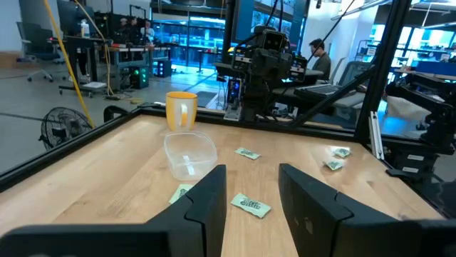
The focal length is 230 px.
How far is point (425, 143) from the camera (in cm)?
70.3
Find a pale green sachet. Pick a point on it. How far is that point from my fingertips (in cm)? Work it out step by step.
Where the fingertips would meet: pixel (251, 171), depth ≈ 11.0 cm
Pale green sachet: pixel (251, 205), depth ≈ 37.4 cm
Ahead = object depth − fingertip depth = 37.4 − 11.0 = 26.4 cm
Right of the fingertips ≈ 2.4 cm
Down from the fingertips ≈ 10.3 cm
Straight-line distance = √(ahead² + right² + down²) = √(26.4² + 2.4² + 10.3²) = 28.4 cm
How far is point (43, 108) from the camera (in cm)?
297.3
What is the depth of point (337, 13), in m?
4.34
